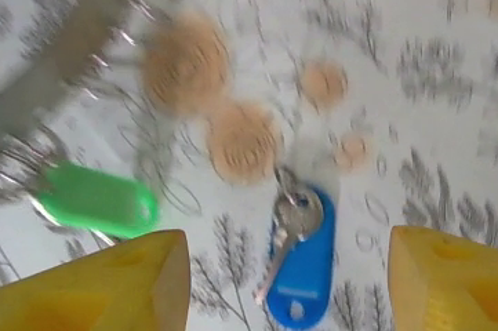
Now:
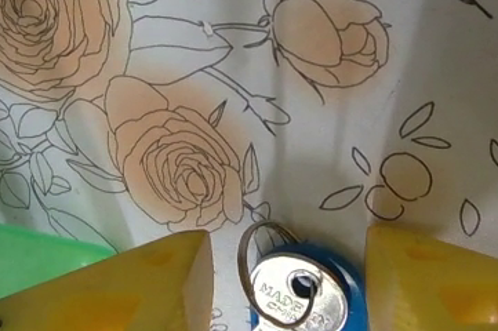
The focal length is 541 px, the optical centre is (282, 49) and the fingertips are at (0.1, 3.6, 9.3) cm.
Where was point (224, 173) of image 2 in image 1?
[266, 150]
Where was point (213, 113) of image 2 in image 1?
[265, 119]
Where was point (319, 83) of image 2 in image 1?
[317, 105]
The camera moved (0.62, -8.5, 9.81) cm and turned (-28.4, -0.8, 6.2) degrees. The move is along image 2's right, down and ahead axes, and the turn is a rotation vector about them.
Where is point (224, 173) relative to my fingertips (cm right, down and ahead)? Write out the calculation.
Same point in image 1: (266, 150)
Lens distortion: small
With the camera's turn undone = (266, 150) rotated by (28.4, 0.8, -6.2) degrees = (270, -124)
Disparity in y = -124 - 173 = -297 px
Pixels from centre = -124 - 49 = -173 px
Depth = (focal length * move down - pixels from centre * move ahead) / disparity = (541 * (-8.5) - (-173) * 9.81) / (-297) = (-4598.5 - (-1697.13)) / (-297) = -2901.37 / (-297) = 9.8 cm
Right of the camera = (x - centre x) * depth / focal length = (224 - 282) * 9.8 / 541 = -1.1 cm
Down from the camera = (y - centre y) * depth / focal length = (173 - 49) * 9.8 / 541 = 2.2 cm
From the fingertips = (right, down, depth) - fingertips = (-1.1, 2.2, 9.8) - (0.1, 3.6, 9.3) = (-1.2, -1.4, 0.5) cm
If I closed now, would that point be between the fingertips? maybe
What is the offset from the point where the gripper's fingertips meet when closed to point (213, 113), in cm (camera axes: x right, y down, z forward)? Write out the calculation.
Same point in image 1: (265, 119)
Lens distortion: small
With the camera's turn undone = (265, 119) rotated by (28.4, 0.8, -6.2) degrees = (265, -157)
Disparity in y = -157 - 113 = -270 px
Pixels from centre = -157 - 49 = -206 px
Depth = (focal length * move down - pixels from centre * move ahead) / disparity = (541 * (-8.5) - (-206) * 9.81) / (-270) = (-4598.5 - (-2020.86)) / (-270) = -2577.64 / (-270) = 9.5 cm
Right of the camera = (x - centre x) * depth / focal length = (213 - 282) * 9.5 / 541 = -1.2 cm
Down from the camera = (y - centre y) * depth / focal length = (113 - 49) * 9.5 / 541 = 1.1 cm
From the fingertips = (right, down, depth) - fingertips = (-1.2, 1.1, 9.5) - (0.1, 3.6, 9.3) = (-1.3, -2.5, 0.2) cm
If I closed now, would that point be between the fingertips? no
